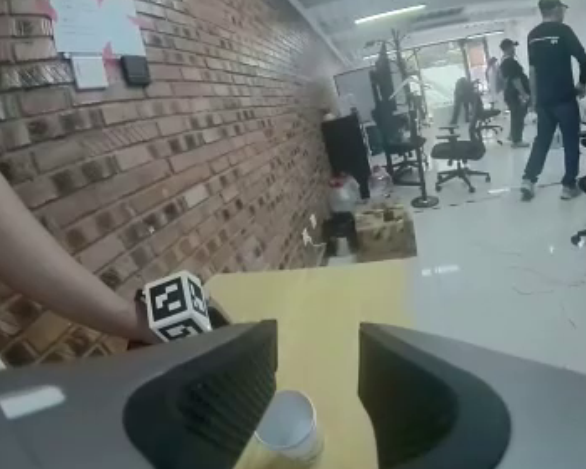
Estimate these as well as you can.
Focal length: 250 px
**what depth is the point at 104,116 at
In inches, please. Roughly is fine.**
Approximately 20 in

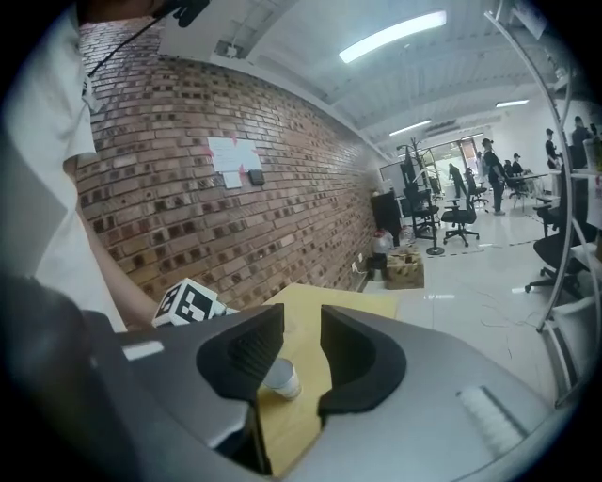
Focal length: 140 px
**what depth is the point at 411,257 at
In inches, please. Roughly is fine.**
Approximately 54 in

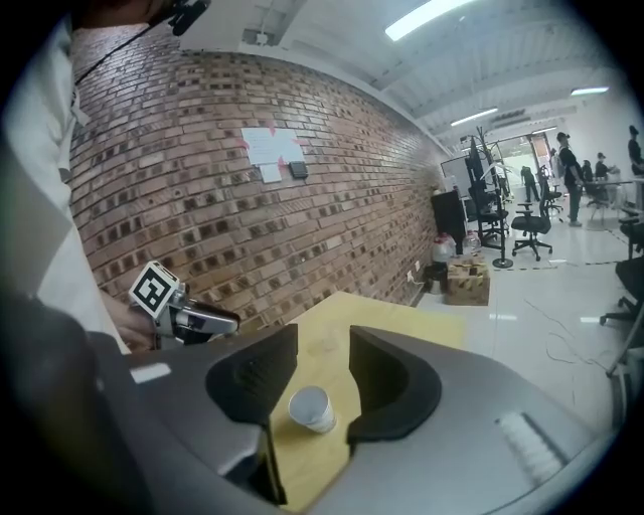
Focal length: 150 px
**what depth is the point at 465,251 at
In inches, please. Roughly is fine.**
Approximately 63 in

